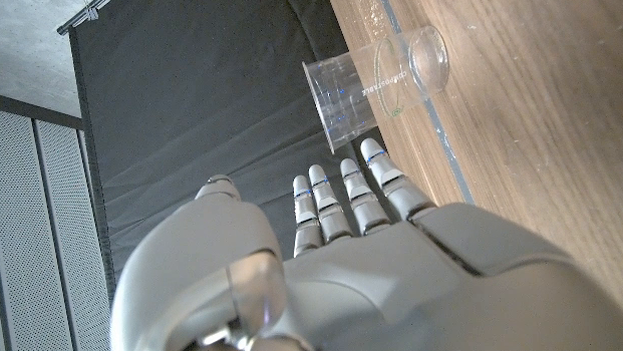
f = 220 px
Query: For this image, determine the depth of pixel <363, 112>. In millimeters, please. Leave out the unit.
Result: 212
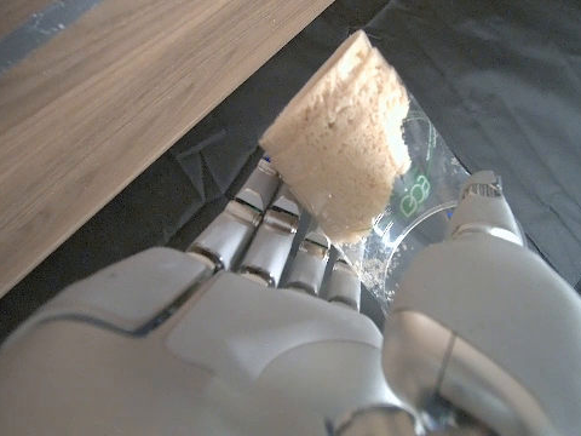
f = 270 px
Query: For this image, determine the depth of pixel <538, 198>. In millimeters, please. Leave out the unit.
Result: 584
